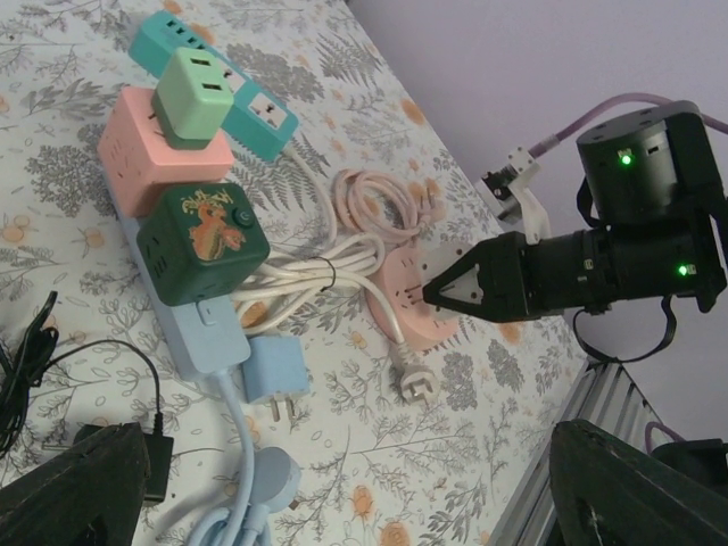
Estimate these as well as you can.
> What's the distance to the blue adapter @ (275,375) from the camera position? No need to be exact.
~34 cm
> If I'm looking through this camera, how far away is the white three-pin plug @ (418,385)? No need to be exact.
~45 cm
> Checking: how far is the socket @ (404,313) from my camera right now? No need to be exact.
~45 cm
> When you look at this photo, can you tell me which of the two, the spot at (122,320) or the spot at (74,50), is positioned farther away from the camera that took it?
the spot at (74,50)
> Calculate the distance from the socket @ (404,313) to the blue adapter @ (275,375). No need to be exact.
~16 cm
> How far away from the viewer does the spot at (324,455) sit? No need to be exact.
~36 cm
